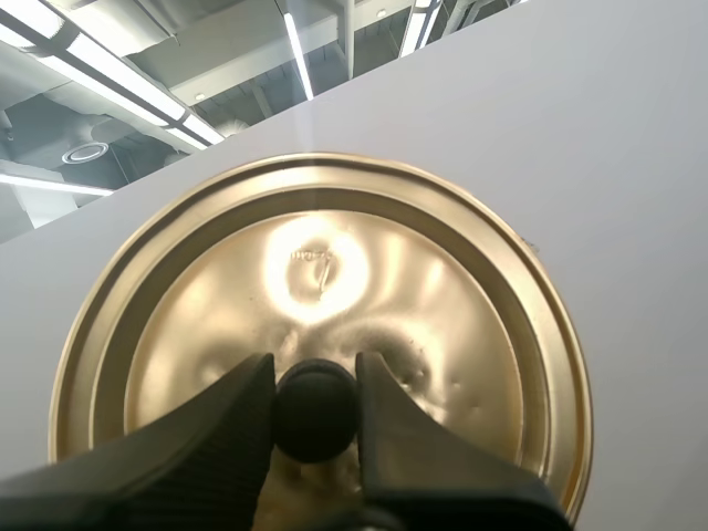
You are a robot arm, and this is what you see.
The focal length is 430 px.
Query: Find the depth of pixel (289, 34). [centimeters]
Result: around 157 centimeters
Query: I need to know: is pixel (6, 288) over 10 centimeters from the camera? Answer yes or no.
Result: yes
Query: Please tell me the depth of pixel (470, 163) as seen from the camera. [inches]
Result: around 12 inches
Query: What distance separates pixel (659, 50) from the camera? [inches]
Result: around 13 inches
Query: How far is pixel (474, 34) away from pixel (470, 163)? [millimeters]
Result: around 110 millimeters
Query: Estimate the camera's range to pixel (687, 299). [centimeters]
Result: around 27 centimeters
